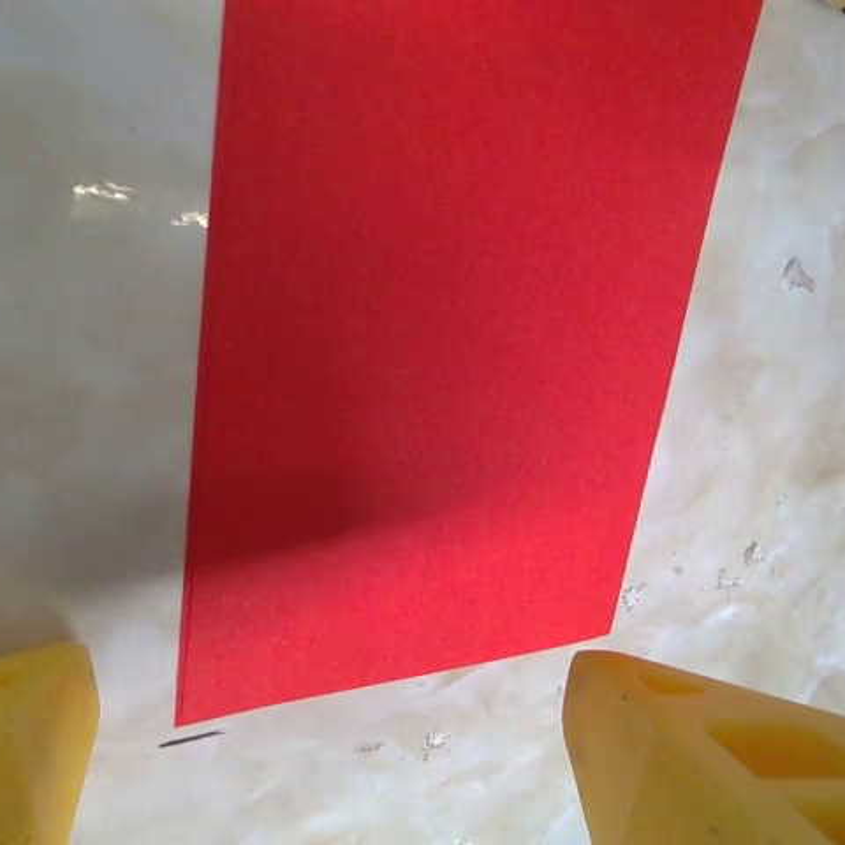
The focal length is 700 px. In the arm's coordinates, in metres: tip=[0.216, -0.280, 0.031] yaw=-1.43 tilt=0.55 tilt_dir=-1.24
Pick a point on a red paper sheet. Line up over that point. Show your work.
Red paper sheet: pixel (465, 185)
Where the gripper would land: (270, 608)
Offset right in the image ~ 0.033 m
Offset up in the image ~ 0.063 m
Image right, in the arm's axes = (cos(yaw), sin(yaw)) = (cos(-1.43), sin(-1.43)) = (0.140, -0.990)
Image up, in the arm's axes = (-sin(yaw), cos(yaw)) = (0.990, 0.140)
Move = offset right * image right + offset up * image up = 0.033 * (0.140, -0.990) + 0.063 * (0.990, 0.140) = (0.067, -0.024) m
Goal = tip + move = (0.216, -0.280) + (0.067, -0.024) = (0.283, -0.304) m
Length of the move = sqrt(0.067**2 + (-0.024)**2) = 0.071 m
Lined up before moving (within 0.02 m)? 0.071 >= 0.02, so no
